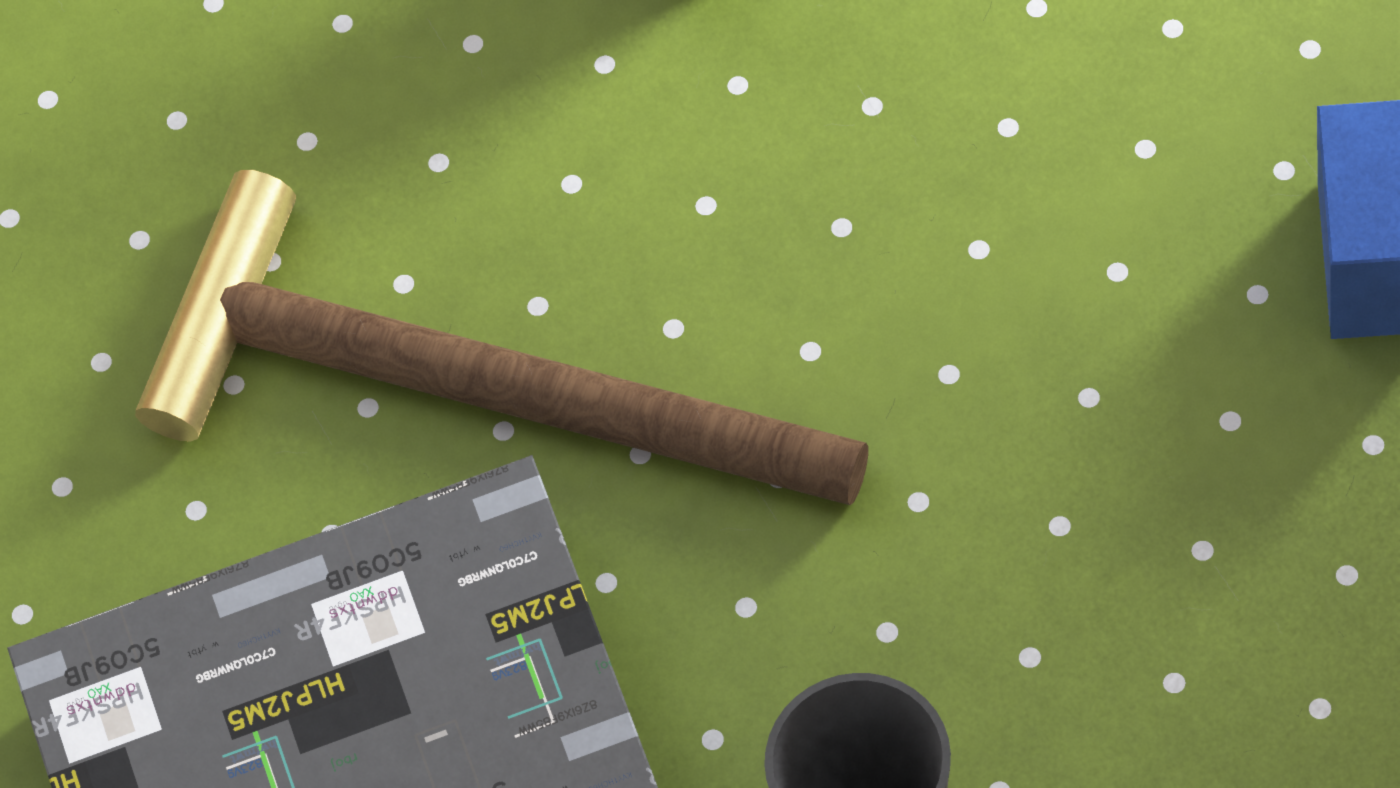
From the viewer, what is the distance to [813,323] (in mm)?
2093

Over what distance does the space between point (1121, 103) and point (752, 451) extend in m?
0.217

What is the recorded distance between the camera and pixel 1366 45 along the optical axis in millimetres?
2120

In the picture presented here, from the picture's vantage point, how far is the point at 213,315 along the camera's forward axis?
209.4cm

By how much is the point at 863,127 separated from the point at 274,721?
355mm

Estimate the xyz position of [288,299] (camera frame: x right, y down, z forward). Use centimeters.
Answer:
(-16.3, -3.7, 209.5)

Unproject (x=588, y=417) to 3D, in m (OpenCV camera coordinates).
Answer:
(-0.043, 0.009, 2.062)

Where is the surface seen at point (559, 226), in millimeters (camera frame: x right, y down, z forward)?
(-56, -67, 2124)

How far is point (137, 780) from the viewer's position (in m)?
1.972

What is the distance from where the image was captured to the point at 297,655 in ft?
6.521

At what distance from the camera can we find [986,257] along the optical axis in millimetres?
2097

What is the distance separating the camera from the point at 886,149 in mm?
2123

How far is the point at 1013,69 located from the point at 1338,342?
179 mm

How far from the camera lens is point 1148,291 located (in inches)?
81.99

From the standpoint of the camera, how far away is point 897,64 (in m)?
2.139

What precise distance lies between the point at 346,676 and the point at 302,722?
2.4 cm

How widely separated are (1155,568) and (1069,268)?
134mm

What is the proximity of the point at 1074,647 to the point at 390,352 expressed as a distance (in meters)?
0.294
